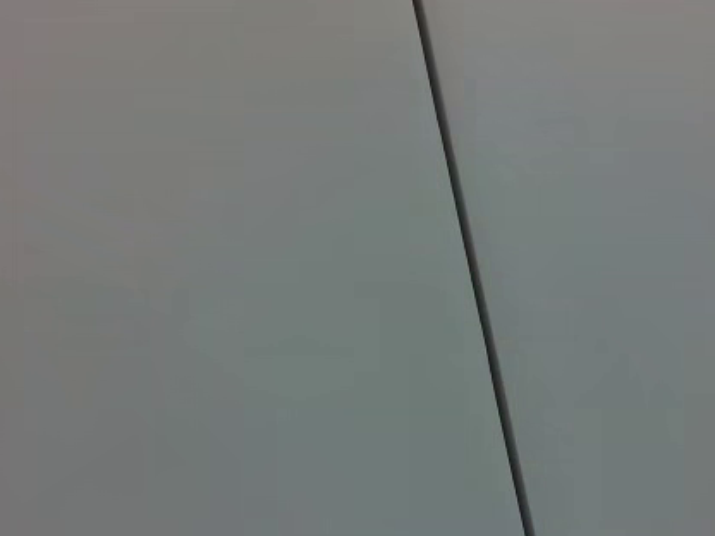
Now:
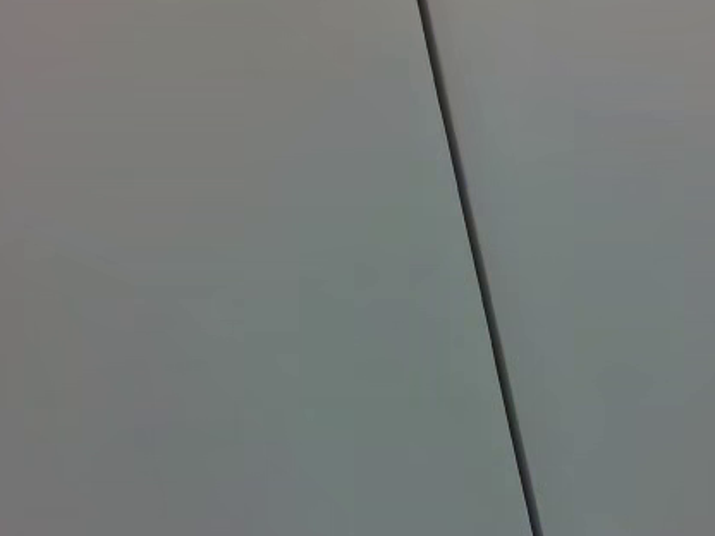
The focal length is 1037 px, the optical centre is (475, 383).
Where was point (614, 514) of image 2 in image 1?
[607, 522]
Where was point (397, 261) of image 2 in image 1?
[394, 270]
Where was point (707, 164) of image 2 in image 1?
[701, 175]
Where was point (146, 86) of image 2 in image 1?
[146, 96]
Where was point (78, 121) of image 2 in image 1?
[77, 130]
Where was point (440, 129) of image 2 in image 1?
[437, 139]
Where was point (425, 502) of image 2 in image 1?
[419, 509]
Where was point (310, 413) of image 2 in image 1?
[306, 420]
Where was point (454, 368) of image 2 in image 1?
[449, 376]
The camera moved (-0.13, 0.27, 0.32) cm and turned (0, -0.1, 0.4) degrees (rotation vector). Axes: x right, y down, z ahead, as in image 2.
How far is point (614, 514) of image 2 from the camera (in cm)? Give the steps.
In image 1: (607, 522)
Lens distortion: small
Corrected for the turn = (607, 522) rotated by (0, 0.1, -0.4) degrees = (610, 521)
Disparity in y = 521 − 514 = 7 px, too small to triangulate
Estimated depth ≈ 36.7 cm
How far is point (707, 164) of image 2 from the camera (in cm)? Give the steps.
In image 1: (701, 175)
Lens distortion: small
Corrected for the turn = (701, 175) rotated by (0, 0.1, -0.4) degrees = (701, 173)
Disparity in y = 173 − 164 = 9 px, too small to triangulate
Estimated depth ≈ 38.6 cm
